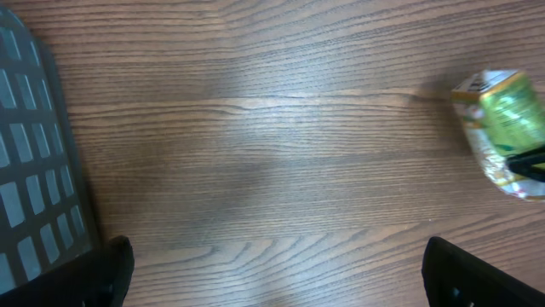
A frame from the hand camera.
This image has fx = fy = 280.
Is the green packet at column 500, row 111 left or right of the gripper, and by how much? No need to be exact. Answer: Right 21 centimetres.
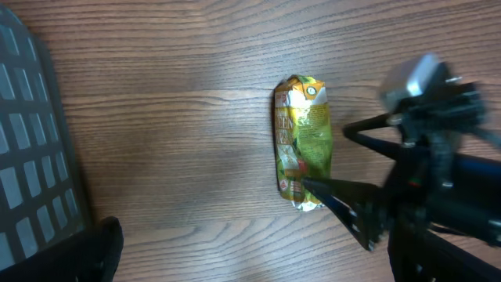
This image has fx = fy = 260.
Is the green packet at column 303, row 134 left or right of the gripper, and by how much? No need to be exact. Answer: Right 5 centimetres.
